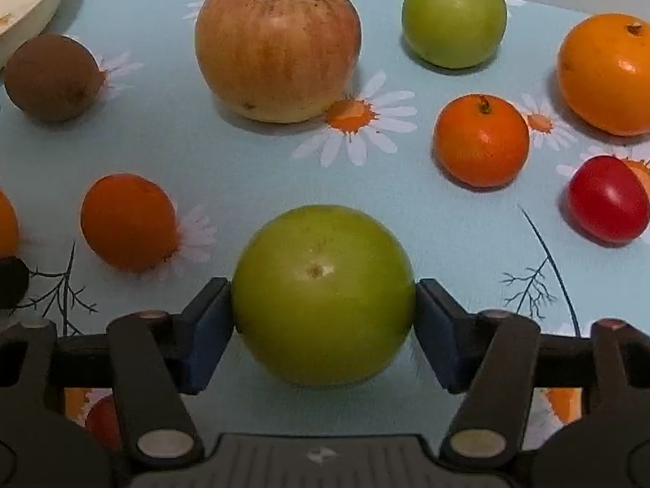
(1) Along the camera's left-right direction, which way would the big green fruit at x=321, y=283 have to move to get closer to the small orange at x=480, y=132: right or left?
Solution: Right.
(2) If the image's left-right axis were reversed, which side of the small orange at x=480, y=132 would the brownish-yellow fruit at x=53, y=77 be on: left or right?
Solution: Right.
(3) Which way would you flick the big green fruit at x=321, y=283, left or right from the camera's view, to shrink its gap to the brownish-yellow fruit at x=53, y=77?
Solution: Left.
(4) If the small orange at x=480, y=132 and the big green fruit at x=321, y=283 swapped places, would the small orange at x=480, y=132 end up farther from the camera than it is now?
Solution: No.
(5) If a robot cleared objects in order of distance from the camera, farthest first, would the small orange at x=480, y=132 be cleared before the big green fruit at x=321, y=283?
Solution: Yes.
